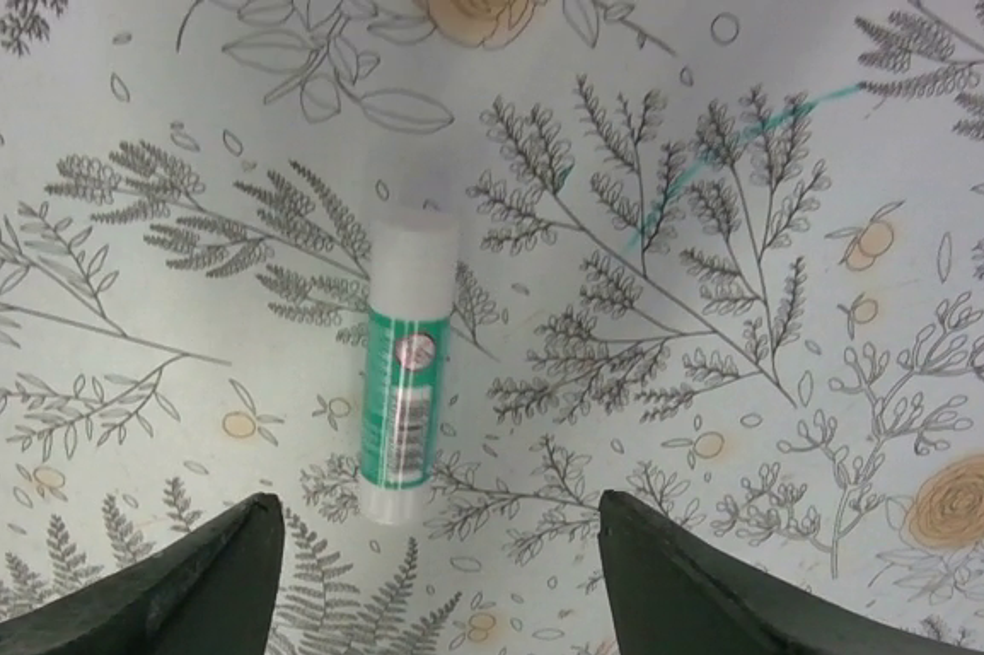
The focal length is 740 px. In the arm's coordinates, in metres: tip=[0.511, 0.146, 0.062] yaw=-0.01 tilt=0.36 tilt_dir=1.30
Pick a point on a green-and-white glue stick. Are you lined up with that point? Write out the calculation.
Green-and-white glue stick: pixel (406, 391)
Spot straight below the gripper: (424, 399)
Offset right in the image ≈ -0.004 m
Offset up in the image ≈ 0.003 m
Image right, in the arm's axes = (cos(yaw), sin(yaw)) = (cos(-0.01), sin(-0.01)) = (1.000, -0.010)
Image up, in the arm's axes = (-sin(yaw), cos(yaw)) = (0.010, 1.000)
Move = offset right × image right + offset up × image up = -0.004 × (1.000, -0.010) + 0.003 × (0.010, 1.000) = (-0.004, 0.003) m
Goal = tip + move = (0.511, 0.146) + (-0.004, 0.003) = (0.507, 0.149) m
Distance to move = √((-0.004)² + 0.003²) = 0.005 m
Lined up (within 0.02 m)? 0.005 < 0.02, so yes
